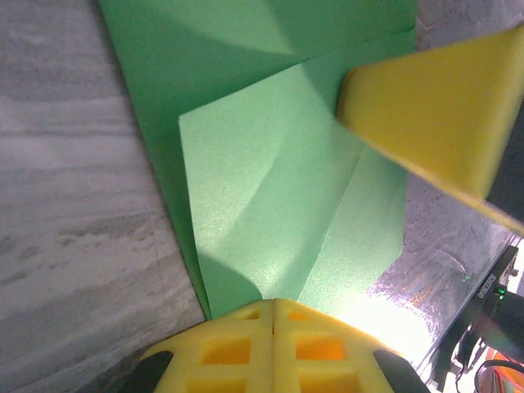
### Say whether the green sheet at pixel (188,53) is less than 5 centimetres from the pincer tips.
no

